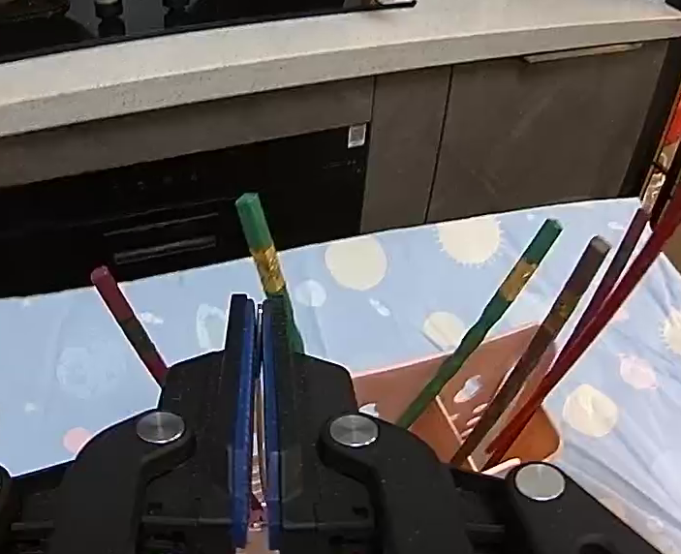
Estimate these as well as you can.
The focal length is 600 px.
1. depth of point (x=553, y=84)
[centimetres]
87.2 cm
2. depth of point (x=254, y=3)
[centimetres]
74.8 cm
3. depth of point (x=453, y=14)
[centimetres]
77.0 cm
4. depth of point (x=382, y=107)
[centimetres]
77.4 cm
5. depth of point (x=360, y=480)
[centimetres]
8.0 cm
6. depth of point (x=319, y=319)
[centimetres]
46.0 cm
